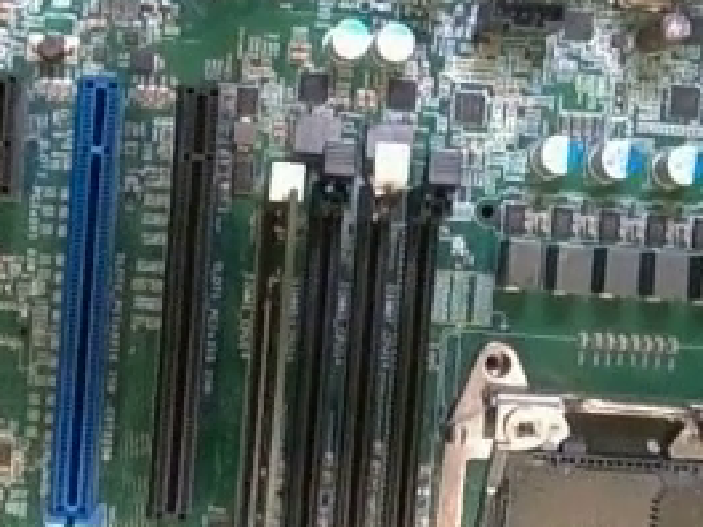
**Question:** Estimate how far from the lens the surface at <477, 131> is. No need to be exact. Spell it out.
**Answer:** Nine inches.

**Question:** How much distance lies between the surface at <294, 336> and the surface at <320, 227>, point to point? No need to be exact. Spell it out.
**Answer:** One inch.

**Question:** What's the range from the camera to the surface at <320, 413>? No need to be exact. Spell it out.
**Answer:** Nine inches.

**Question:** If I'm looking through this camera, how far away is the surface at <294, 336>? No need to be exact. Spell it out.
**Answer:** Nine inches.

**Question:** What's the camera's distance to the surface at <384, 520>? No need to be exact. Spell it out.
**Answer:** Nine inches.

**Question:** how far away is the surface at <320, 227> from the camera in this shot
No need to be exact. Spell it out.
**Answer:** Nine inches.

